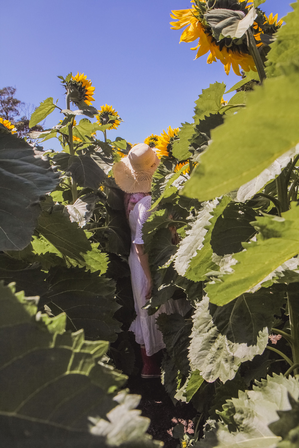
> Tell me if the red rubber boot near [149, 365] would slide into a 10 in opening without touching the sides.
Yes
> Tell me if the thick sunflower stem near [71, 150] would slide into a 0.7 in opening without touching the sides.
No
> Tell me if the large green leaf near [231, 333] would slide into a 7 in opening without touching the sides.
No
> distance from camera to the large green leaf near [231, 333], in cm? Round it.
Approx. 159 cm
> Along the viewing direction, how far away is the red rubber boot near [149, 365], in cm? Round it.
Approx. 329 cm
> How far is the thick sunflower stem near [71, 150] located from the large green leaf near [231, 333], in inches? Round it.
Approx. 74 in
